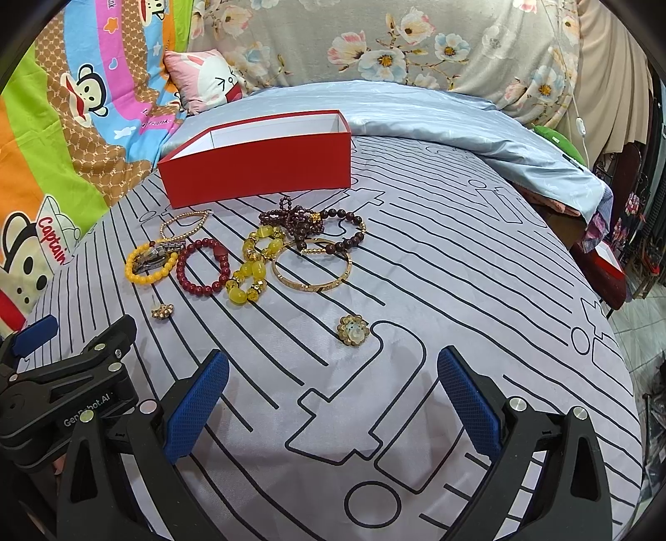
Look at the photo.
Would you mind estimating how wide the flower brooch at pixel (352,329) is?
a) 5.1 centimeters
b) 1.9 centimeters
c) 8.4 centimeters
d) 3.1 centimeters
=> b
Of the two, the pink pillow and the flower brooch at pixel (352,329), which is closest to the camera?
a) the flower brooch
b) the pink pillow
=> a
